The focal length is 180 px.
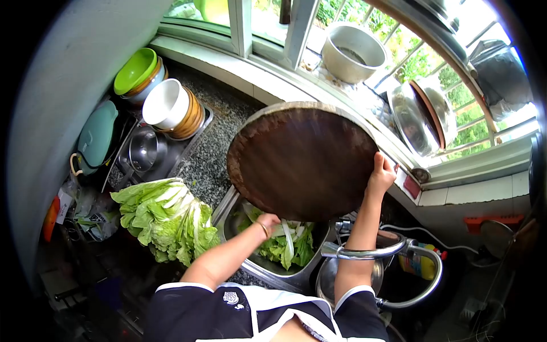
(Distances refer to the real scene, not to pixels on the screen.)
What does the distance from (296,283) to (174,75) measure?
3.184ft

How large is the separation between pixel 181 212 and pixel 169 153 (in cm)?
26.5

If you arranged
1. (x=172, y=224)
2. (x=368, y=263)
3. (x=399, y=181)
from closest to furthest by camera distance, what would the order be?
(x=368, y=263)
(x=172, y=224)
(x=399, y=181)

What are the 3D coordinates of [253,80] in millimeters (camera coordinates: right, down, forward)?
(-68, -283, 450)

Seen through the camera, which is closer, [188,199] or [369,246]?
[369,246]

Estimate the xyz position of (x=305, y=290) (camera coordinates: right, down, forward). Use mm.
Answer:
(105, 409, 538)

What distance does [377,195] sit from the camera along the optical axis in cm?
35.2

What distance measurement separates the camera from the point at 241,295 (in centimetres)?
23.4

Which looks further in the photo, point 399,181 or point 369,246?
point 399,181

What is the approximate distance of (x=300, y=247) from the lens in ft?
1.926

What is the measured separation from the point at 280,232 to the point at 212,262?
0.305 metres

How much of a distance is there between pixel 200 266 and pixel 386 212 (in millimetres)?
672

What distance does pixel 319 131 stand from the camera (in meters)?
0.334

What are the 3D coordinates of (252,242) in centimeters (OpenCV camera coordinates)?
(-6.4, 17.5, 44.9)

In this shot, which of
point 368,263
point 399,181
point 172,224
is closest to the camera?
point 368,263

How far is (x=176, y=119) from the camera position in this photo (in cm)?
40.4

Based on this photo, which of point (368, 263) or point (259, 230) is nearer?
point (368, 263)

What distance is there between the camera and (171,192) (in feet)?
1.524

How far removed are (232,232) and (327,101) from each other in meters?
0.588

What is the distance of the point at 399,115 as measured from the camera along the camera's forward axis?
45.6 cm

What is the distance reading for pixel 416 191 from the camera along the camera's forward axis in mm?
461

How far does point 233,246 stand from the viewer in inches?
15.73

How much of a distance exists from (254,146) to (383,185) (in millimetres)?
309
